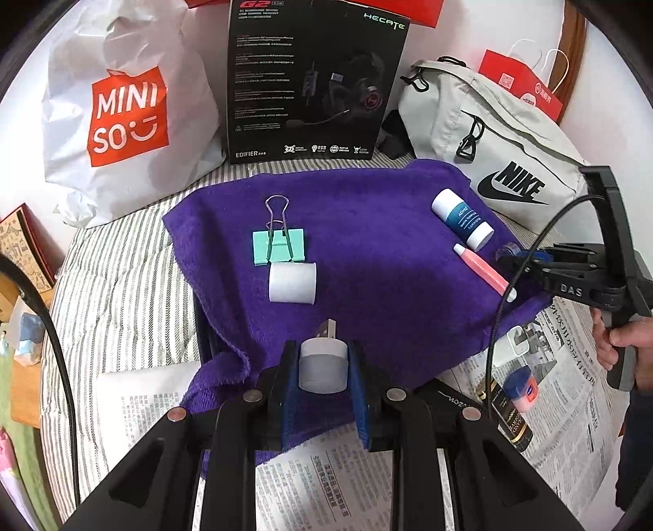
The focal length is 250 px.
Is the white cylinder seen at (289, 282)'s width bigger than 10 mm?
Yes
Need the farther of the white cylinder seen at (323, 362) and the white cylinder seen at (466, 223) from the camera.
The white cylinder seen at (466, 223)
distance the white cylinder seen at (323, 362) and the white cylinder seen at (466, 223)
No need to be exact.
228 mm
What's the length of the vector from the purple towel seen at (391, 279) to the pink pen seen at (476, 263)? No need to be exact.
103 mm
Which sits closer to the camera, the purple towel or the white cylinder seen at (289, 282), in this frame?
The white cylinder
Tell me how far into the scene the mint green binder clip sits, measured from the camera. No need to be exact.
196 mm
